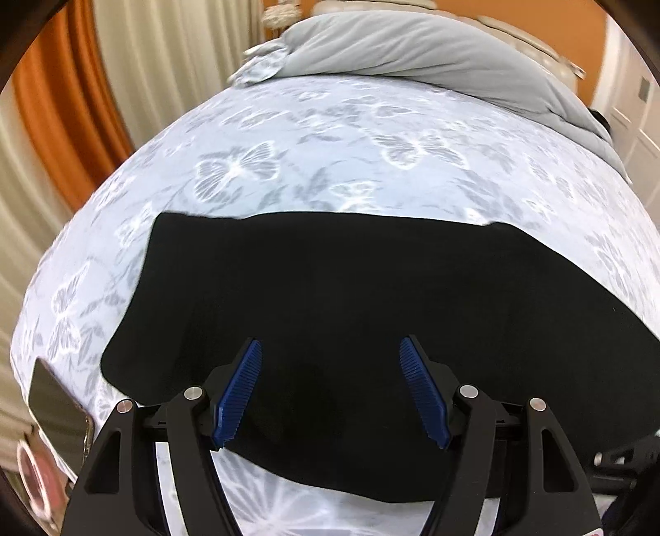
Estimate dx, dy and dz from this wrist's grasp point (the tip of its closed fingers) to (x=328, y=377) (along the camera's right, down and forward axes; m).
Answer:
(-0.001, 0.026, 0.015)

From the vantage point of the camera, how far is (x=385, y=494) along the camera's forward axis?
107mm

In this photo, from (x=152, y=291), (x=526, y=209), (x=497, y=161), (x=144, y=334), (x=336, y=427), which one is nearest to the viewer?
(x=336, y=427)

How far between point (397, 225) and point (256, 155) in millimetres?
227

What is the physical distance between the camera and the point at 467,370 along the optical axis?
147 millimetres

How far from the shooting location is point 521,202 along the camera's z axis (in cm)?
26.6

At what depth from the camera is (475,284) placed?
0.177m

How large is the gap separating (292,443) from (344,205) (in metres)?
0.211

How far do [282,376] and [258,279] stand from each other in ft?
0.233

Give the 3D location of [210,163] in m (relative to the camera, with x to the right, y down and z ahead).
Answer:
(-0.170, -0.160, 0.307)

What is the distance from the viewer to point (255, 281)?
17.8cm

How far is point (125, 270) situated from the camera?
207 mm

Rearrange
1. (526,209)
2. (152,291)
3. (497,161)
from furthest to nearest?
(497,161) → (526,209) → (152,291)

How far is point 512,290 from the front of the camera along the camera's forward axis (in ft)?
0.566

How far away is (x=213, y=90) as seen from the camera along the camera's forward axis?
1.118 m

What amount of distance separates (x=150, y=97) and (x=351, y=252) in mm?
1337

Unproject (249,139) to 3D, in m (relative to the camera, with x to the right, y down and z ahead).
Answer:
(-0.128, -0.215, 0.343)

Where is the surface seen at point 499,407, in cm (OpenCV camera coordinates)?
(6.1, 4.7, 6.9)

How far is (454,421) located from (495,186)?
0.329m

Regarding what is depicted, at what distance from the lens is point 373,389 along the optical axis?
0.142 m

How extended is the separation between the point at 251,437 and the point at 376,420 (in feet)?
0.249

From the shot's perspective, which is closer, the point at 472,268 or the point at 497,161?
the point at 472,268

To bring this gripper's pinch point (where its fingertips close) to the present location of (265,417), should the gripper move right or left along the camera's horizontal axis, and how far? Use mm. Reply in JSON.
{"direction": "left", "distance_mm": 39}

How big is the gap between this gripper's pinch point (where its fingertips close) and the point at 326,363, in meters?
0.026

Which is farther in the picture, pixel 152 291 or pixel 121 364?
pixel 152 291

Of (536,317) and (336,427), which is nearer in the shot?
(336,427)

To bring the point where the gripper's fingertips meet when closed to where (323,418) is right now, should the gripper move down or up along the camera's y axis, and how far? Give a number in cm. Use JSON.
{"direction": "down", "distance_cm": 4.8}
